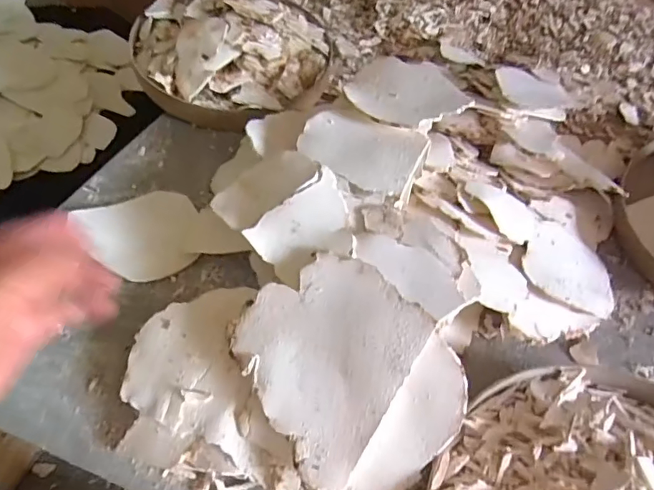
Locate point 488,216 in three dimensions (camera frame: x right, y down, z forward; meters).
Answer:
(0.176, -0.031, 0.540)

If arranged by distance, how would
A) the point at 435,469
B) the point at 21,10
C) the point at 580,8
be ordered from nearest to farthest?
the point at 435,469 < the point at 580,8 < the point at 21,10

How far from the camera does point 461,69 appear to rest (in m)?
0.789

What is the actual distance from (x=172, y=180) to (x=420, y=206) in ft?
1.022

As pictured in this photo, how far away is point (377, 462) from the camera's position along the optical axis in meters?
0.388

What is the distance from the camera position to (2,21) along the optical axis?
3.824 feet

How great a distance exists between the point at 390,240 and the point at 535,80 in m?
0.431

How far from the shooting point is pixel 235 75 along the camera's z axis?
0.687 m

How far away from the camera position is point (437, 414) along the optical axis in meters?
0.397

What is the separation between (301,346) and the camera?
42.1 cm

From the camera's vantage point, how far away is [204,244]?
0.561 meters

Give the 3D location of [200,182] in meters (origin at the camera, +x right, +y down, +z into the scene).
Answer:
(-0.161, -0.080, 0.632)

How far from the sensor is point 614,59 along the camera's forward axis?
2.631 ft

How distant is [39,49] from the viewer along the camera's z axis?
1090 mm

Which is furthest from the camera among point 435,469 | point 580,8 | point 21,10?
point 21,10

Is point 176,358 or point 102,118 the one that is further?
point 102,118

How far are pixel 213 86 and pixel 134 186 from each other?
0.182 meters

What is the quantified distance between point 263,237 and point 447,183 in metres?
0.225

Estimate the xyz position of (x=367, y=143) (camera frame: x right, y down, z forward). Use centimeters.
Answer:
(4.6, -11.7, 56.9)

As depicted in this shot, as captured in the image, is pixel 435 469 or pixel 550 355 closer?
pixel 435 469

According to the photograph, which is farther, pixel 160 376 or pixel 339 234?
pixel 339 234

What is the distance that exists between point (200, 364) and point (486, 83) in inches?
22.84

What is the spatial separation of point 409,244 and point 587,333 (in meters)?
0.215
